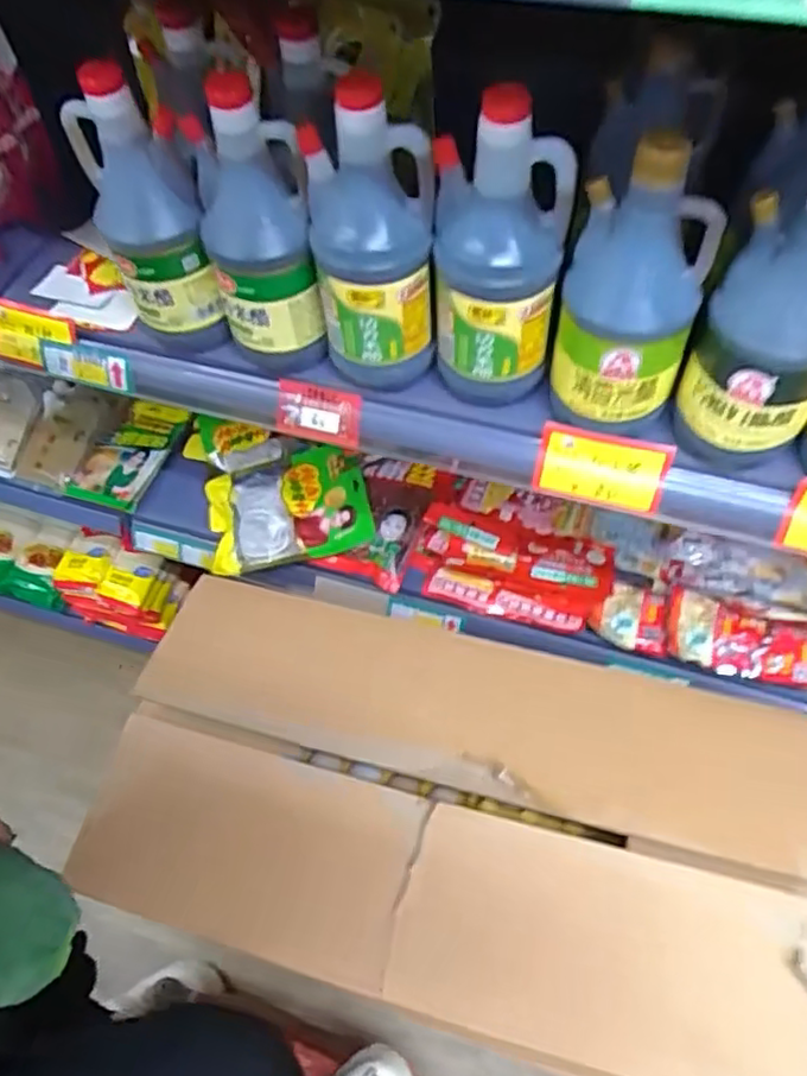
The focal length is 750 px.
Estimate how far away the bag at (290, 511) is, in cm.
95.1
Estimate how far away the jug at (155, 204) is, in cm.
57.7
